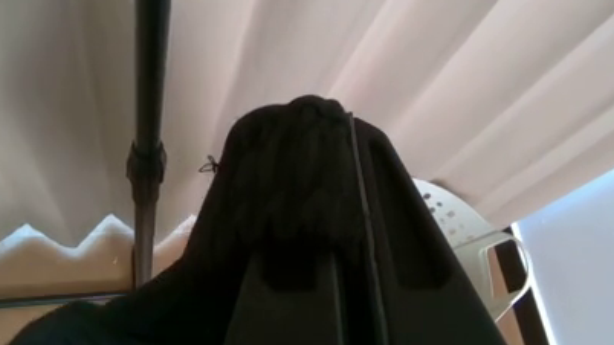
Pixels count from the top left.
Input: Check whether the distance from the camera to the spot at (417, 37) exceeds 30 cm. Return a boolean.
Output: true
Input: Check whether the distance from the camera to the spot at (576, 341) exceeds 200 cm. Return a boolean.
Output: false
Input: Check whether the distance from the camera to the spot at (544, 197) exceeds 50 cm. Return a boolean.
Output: true
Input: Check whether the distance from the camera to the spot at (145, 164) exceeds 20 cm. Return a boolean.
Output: true
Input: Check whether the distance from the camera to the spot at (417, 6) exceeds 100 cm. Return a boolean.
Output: false
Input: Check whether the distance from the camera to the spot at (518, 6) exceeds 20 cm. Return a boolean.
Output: true
